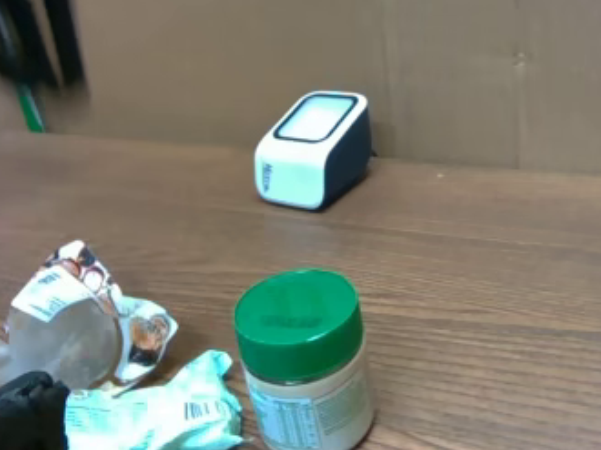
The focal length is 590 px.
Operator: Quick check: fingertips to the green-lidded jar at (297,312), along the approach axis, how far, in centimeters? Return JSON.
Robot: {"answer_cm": 17.8}
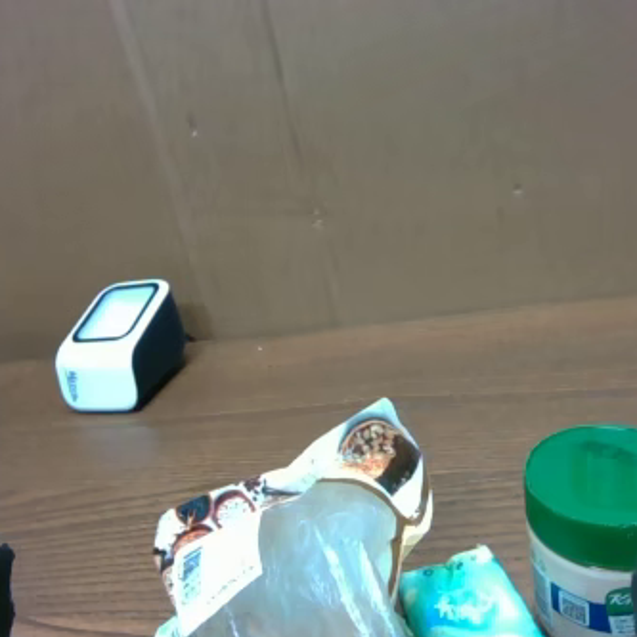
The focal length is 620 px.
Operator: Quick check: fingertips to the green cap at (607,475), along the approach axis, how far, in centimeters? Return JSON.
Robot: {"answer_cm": 13.5}
